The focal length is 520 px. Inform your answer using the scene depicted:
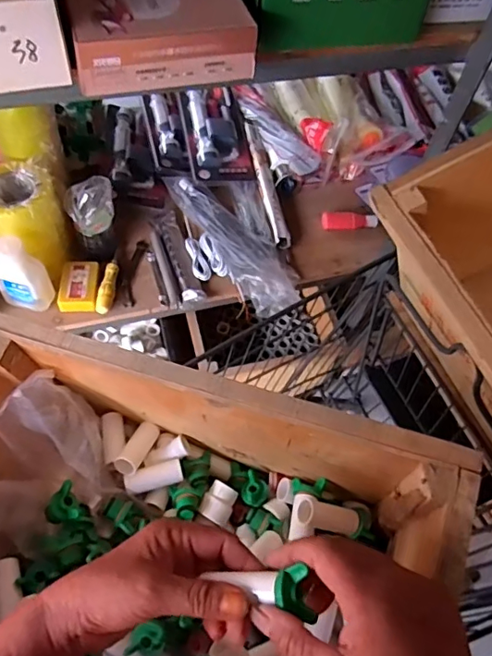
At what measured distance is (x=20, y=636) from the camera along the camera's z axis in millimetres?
301

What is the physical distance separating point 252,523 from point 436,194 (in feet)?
1.23

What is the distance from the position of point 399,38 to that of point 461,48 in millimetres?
119

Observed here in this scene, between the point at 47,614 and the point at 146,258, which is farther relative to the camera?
the point at 146,258

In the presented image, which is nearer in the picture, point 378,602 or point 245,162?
point 378,602

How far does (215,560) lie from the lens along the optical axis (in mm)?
352

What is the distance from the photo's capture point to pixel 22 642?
0.981ft

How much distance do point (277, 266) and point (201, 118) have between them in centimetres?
42.7

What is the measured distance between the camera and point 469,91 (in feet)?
2.43

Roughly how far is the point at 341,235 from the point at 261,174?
22.7 cm

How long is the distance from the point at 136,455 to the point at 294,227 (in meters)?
0.74

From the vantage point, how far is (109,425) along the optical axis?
54.3cm

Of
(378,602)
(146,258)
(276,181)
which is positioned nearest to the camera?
(378,602)

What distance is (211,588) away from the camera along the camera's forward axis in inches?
12.35

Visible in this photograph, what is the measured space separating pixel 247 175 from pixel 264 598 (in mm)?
1003

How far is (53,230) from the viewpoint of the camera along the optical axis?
3.033 ft

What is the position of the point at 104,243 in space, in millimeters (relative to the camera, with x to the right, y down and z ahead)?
(-272, -162, 999)

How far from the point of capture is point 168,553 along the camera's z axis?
0.34m

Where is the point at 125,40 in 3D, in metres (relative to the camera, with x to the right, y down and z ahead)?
(-0.118, -0.282, 0.511)

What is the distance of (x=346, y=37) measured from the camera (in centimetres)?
62.6

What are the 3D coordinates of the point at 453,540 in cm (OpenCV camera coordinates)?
(13.3, 13.6, 33.3)

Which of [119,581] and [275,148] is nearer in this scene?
[119,581]

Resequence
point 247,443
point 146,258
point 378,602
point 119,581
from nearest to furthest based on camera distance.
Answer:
point 378,602 < point 119,581 < point 247,443 < point 146,258
